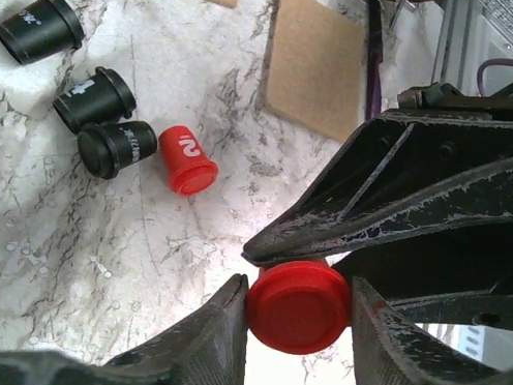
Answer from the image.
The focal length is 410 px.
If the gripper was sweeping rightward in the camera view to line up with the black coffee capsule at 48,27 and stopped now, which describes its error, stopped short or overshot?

overshot

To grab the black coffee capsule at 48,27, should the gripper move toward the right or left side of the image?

left

